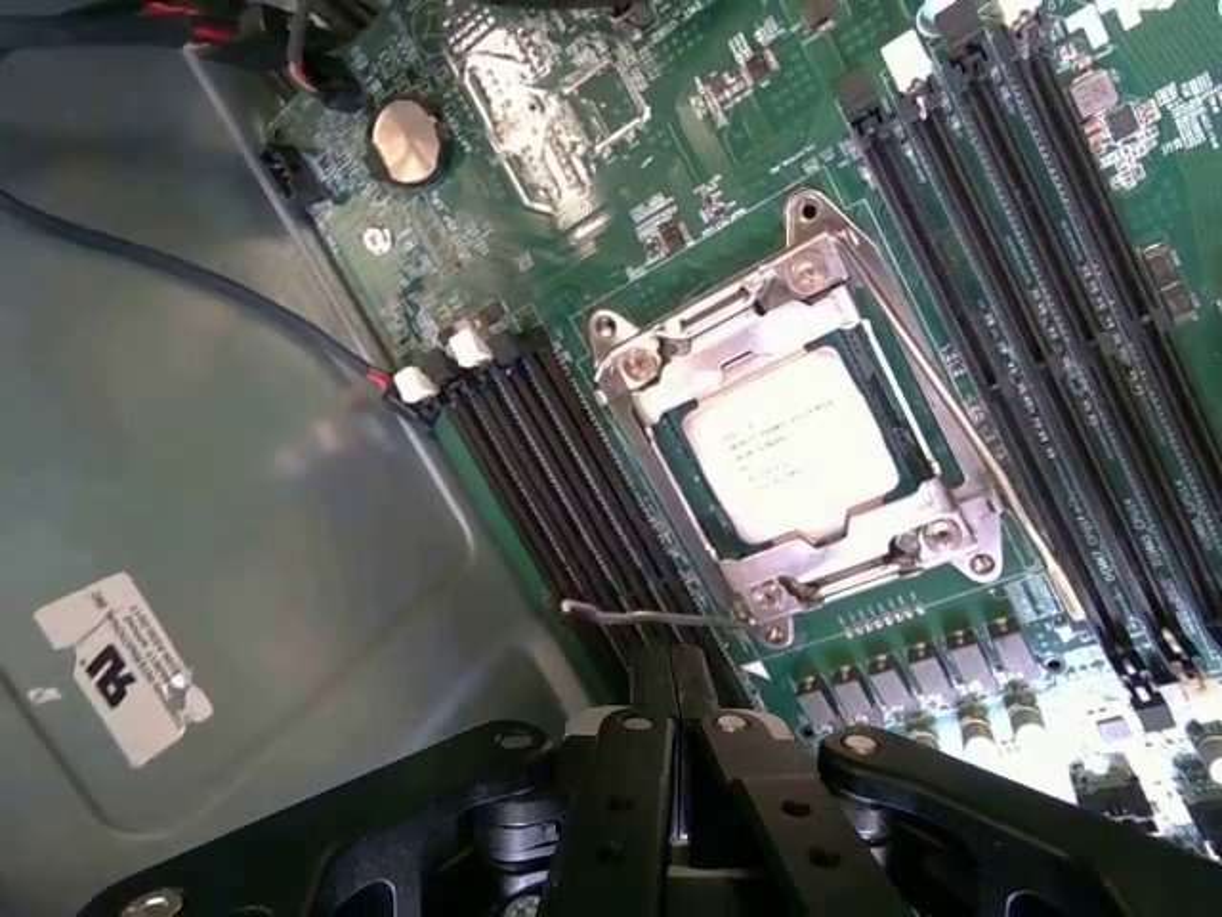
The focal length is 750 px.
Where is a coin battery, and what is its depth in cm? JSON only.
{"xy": [403, 140], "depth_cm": 19.3}
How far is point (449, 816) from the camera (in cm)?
9.2
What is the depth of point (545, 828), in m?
0.10
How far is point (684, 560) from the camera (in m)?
0.21
